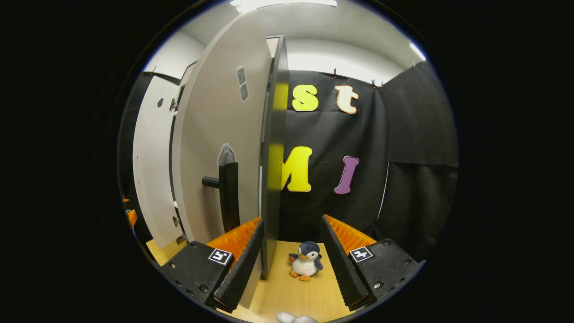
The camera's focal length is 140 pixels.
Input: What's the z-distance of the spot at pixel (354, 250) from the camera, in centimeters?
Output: 6.9 centimeters
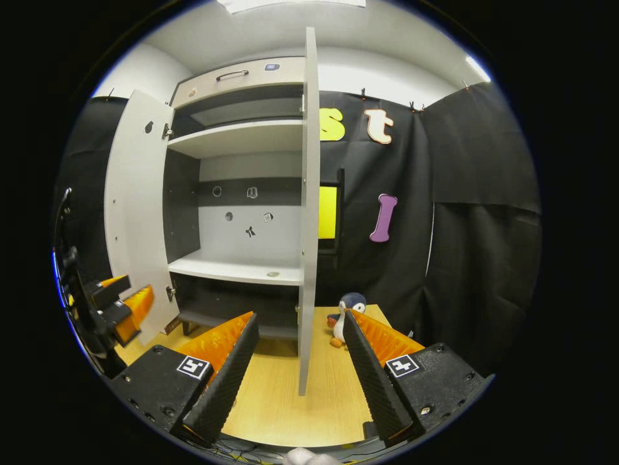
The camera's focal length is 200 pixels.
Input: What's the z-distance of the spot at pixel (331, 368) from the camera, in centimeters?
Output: 44.2 centimeters
